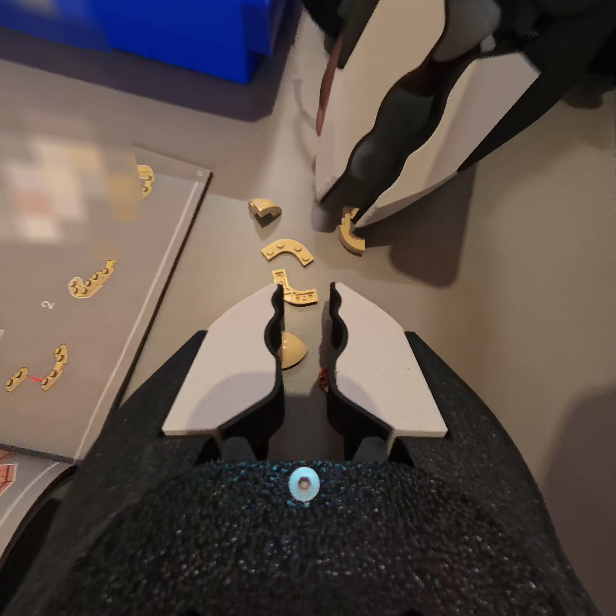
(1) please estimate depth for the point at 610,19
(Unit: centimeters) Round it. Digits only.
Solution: 9
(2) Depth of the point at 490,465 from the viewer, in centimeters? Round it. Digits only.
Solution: 6
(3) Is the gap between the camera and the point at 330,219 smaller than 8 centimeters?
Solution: No.
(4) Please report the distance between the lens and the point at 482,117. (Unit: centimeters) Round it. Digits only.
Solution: 11
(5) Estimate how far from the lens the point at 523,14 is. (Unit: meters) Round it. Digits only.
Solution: 0.09
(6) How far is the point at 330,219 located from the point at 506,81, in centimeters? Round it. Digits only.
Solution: 10
